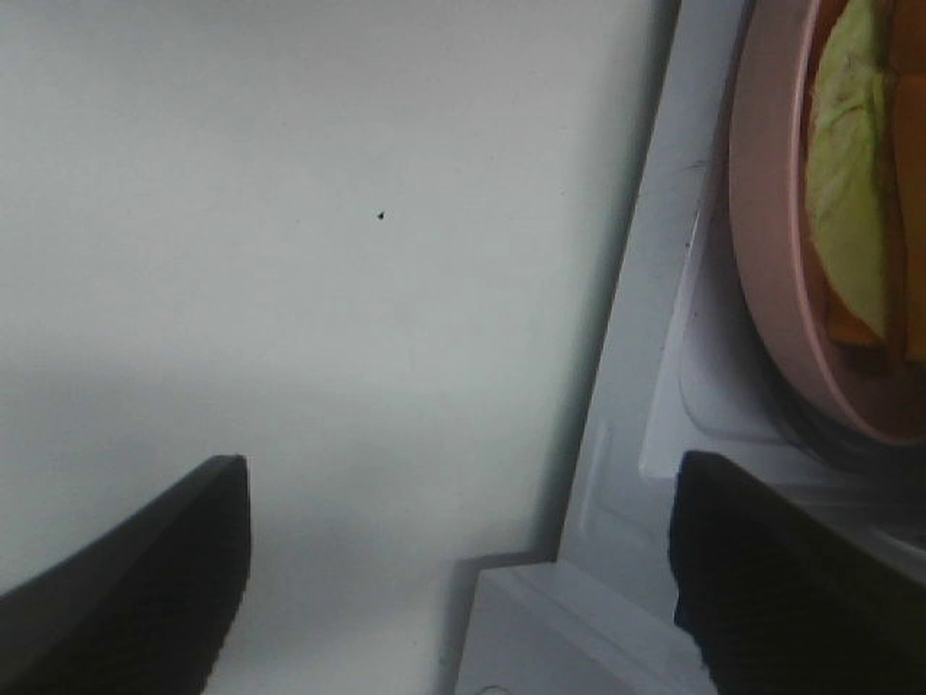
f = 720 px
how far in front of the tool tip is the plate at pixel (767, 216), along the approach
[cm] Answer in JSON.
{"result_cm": 11.8}
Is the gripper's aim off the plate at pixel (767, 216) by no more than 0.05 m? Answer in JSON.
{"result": false}
